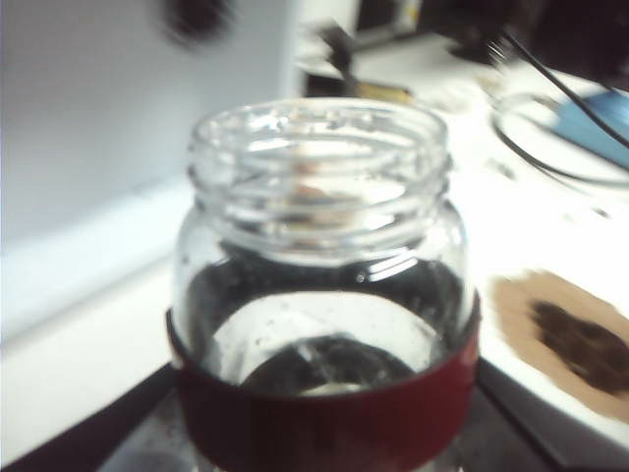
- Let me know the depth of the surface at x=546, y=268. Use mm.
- 322 mm
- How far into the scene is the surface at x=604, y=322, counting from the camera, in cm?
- 28.7 cm
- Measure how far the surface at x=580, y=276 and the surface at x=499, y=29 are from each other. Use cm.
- 48.0 cm
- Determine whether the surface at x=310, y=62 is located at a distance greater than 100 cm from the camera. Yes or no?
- No
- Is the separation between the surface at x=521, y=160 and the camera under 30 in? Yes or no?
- Yes
